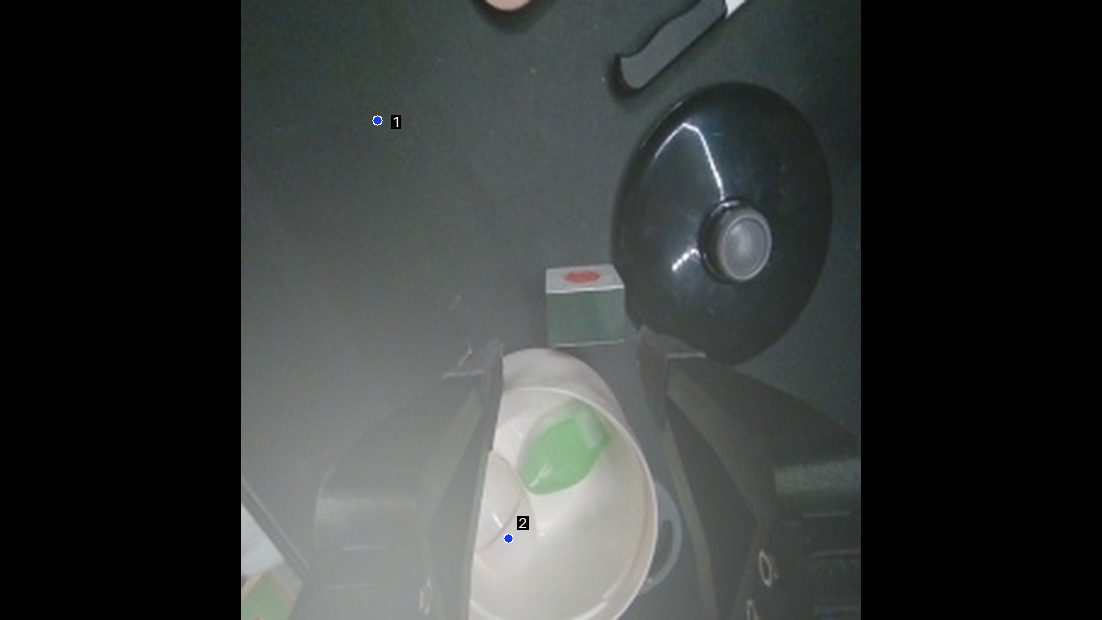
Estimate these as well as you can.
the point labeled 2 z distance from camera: 0.22 metres
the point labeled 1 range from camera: 0.19 metres
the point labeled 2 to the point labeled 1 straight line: 0.18 metres
